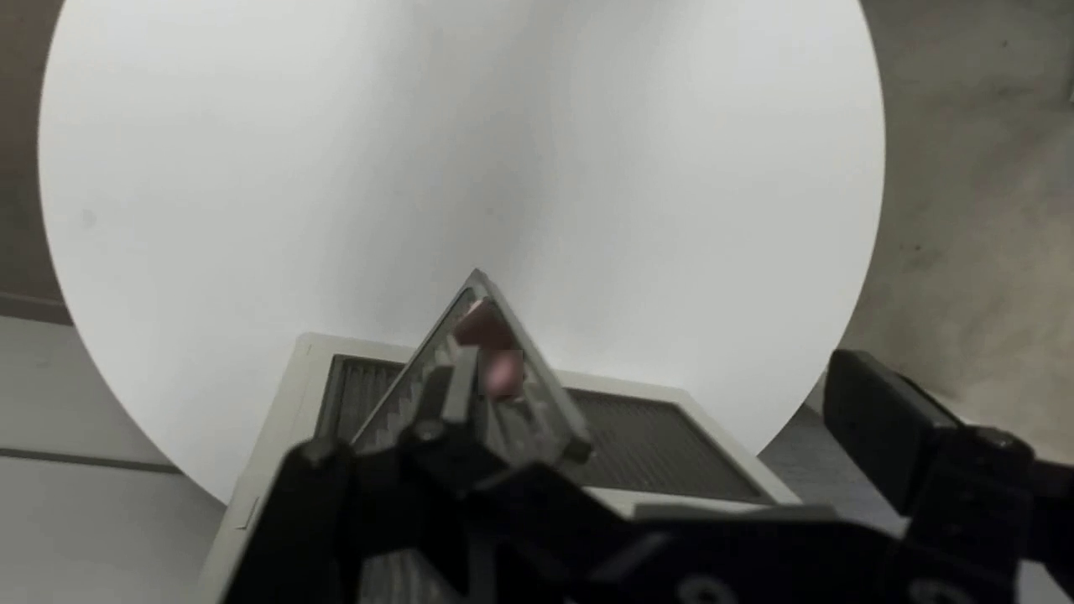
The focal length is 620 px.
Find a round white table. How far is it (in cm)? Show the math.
Pixel: (461, 169)
Edge pixels: (51, 250), (872, 250)
Span in pixels = 872 − 51 = 821 px
Physical span ≈ 91.4 cm
Depth = focal length × physical span ÷ span in pixels = 620 × 91.4 ÷ 821 = 69.0 cm
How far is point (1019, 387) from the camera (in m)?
1.946
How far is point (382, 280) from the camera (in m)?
0.667
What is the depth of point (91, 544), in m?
0.737
